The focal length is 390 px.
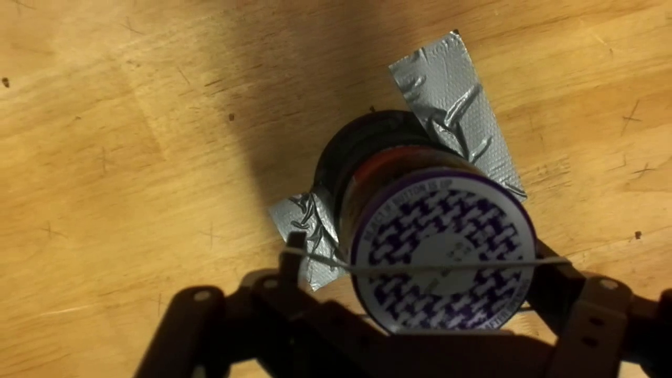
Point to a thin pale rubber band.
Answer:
[442,266]

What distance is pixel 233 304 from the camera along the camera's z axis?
11.3 centimetres

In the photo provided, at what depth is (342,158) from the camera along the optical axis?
0.786 ft

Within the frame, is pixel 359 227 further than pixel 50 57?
No

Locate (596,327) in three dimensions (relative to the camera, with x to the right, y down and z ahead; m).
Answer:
(0.059, 0.031, 0.089)

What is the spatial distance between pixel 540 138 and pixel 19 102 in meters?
0.341

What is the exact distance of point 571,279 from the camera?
0.124 m

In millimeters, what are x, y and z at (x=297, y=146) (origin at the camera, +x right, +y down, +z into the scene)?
(-27, -30, 257)

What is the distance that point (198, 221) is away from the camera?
0.884 feet

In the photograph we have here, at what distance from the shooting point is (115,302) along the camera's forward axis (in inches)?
11.18

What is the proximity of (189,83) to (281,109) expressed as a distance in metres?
0.060

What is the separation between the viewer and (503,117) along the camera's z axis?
0.831ft

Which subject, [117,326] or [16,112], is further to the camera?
[117,326]

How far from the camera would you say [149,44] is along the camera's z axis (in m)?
0.240

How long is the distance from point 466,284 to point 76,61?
26.1cm

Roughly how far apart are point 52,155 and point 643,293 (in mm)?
429

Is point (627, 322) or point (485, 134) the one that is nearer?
point (627, 322)

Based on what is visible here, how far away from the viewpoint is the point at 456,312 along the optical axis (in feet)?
0.461
